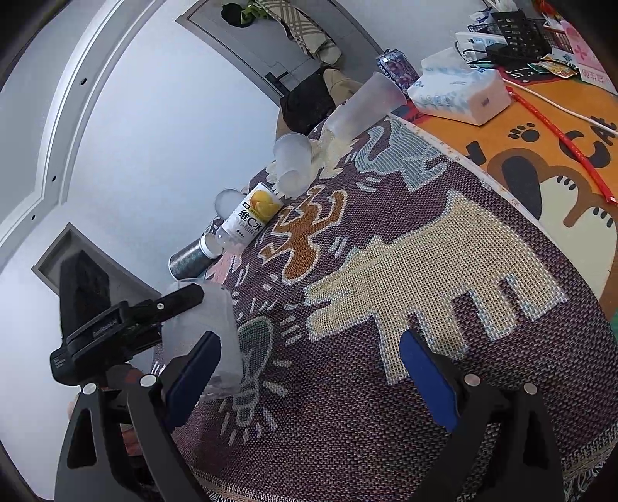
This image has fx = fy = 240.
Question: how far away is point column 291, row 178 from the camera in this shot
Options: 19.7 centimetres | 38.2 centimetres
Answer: 38.2 centimetres

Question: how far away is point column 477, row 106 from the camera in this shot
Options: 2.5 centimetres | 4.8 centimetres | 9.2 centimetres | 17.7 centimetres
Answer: 17.7 centimetres

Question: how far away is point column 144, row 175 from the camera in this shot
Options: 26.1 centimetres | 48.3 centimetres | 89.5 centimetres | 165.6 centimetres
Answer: 165.6 centimetres

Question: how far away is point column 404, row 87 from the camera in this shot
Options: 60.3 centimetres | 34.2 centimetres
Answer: 34.2 centimetres

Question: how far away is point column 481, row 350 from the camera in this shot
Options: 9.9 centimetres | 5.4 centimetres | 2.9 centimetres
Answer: 9.9 centimetres

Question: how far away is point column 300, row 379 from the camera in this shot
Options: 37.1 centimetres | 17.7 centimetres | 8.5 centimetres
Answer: 17.7 centimetres

